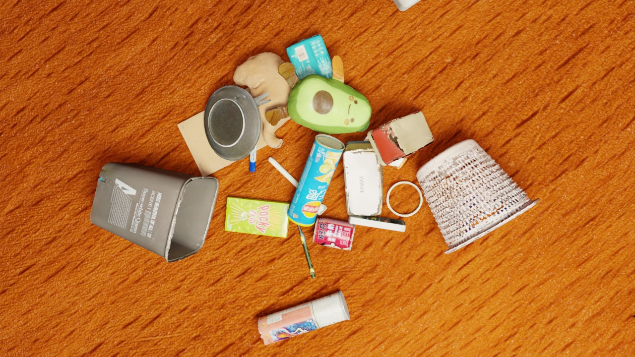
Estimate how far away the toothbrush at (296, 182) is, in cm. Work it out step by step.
Opposite edges: (268, 157), (323, 212)
Physical size across the view ≈ 19.2 cm
Size in pixels = sqrt((323 - 268)^2 + (212 - 157)^2) = 78 px
Focal length ≈ 460 px
Depth = focal length * physical size / size in pixels = 460 * 19.2 / 78 = 113.2 cm
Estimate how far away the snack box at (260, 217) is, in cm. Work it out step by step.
Opposite edges: (225, 213), (288, 220)
Physical size across the view ≈ 15.6 cm
Size in pixels = sqrt((288 - 225)^2 + (220 - 213)^2) = 63 px
Depth = focal length * physical size / size in pixels = 460 * 15.6 / 63 = 113.9 cm
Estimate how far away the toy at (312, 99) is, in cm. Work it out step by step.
Opposite edges: (265, 113), (371, 113)
Physical size across the view ≈ 24.2 cm
Size in pixels = 371 - 265 = 106 px
Depth = focal length * physical size / size in pixels = 460 * 24.2 / 106 = 105.0 cm
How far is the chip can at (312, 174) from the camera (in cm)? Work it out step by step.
Opposite edges: (332, 136), (297, 224)
Physical size across the view ≈ 21.8 cm
Size in pixels = sqrt((332 - 297)^2 + (224 - 136)^2) = 95 px
Depth = focal length * physical size / size in pixels = 460 * 21.8 / 95 = 105.6 cm
